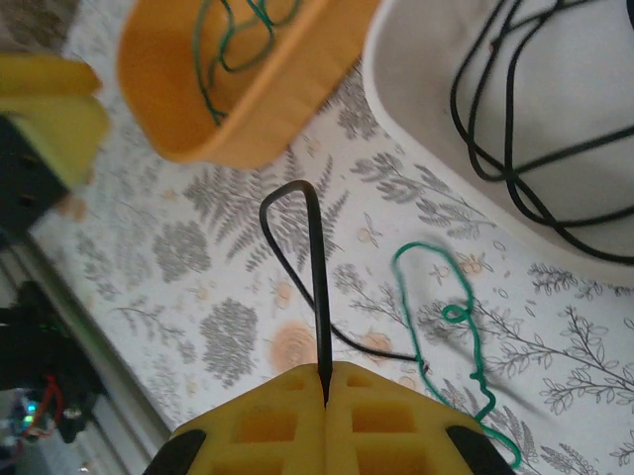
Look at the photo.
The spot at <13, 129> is 0.155 m above the work surface.
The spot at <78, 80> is 0.110 m above the work surface.
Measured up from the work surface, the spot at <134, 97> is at 0.060 m.
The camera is 0.209 m above the work surface.
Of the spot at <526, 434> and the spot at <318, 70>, the spot at <526, 434> is lower.
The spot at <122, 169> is 0.000 m above the work surface.
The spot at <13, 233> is 0.142 m above the work surface.
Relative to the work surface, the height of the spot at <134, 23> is 0.063 m.
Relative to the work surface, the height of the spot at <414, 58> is 0.041 m.
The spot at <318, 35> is 0.051 m above the work surface.
